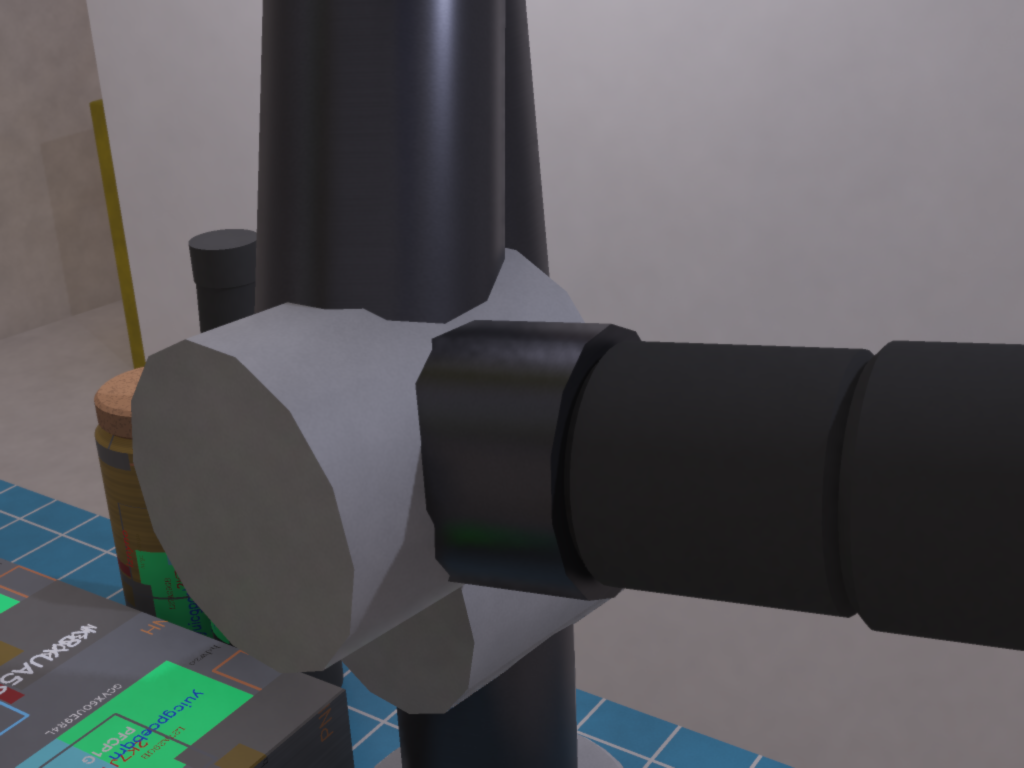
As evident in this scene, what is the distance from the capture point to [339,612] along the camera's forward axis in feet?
1.029

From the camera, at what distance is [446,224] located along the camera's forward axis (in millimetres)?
343

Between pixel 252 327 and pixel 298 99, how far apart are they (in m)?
0.064

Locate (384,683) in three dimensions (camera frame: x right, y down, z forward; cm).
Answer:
(-4.4, 10.4, 46.4)

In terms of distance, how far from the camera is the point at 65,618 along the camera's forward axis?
627 mm

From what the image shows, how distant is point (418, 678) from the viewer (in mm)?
448

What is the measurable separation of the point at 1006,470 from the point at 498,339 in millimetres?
123

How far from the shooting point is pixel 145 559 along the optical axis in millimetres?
651

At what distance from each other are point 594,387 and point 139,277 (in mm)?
833

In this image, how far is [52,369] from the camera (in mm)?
3041

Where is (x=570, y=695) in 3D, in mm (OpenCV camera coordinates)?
(22, 115, 493)

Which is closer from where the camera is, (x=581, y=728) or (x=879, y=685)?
(x=581, y=728)

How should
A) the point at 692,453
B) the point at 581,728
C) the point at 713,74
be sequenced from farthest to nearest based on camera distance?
the point at 713,74 → the point at 581,728 → the point at 692,453

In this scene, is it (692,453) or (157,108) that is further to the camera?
(157,108)

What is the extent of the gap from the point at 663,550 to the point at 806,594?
0.032 m

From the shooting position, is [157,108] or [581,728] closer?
[581,728]

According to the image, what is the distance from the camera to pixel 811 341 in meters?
0.755

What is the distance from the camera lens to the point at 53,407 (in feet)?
9.329

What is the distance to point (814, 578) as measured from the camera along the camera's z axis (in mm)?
282

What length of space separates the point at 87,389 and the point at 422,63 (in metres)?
2.736

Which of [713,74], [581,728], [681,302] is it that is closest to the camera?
[581,728]

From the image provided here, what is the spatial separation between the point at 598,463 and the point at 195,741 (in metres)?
0.309

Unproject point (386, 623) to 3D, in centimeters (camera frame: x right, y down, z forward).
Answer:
(-3.1, 6.0, 33.3)
